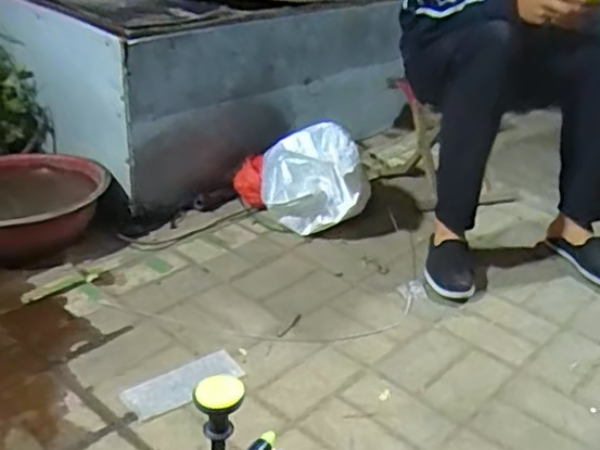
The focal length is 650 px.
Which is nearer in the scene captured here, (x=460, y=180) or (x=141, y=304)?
(x=141, y=304)

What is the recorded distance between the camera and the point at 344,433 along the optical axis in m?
1.016

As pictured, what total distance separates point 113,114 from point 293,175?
1.394 ft

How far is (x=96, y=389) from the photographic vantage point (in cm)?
109.0

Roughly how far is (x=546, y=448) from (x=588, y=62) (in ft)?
2.627

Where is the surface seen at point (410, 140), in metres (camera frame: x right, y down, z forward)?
(0.374, -0.285, 2.196)

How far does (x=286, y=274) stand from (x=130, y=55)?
1.860ft

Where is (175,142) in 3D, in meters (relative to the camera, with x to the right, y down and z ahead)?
(-0.295, -0.195, 1.569)

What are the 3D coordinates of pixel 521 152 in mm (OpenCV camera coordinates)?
(708, -232, 2062)

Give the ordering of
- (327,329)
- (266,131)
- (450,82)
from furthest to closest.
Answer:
(266,131)
(450,82)
(327,329)

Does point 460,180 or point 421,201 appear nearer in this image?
point 460,180

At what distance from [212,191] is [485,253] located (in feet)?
2.313

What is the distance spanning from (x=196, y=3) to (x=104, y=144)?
1.339ft

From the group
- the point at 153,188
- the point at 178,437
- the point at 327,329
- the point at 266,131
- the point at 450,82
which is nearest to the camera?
the point at 178,437

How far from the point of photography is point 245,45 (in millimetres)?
1643

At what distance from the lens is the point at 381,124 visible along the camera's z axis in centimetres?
217.9

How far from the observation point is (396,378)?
1.136m

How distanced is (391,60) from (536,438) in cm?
134.2

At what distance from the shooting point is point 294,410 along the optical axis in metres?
1.066

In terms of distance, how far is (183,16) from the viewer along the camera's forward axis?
1.529 meters

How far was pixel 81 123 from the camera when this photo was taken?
158.7 centimetres

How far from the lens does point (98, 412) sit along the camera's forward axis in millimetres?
1054

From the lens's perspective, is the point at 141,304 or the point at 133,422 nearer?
the point at 133,422
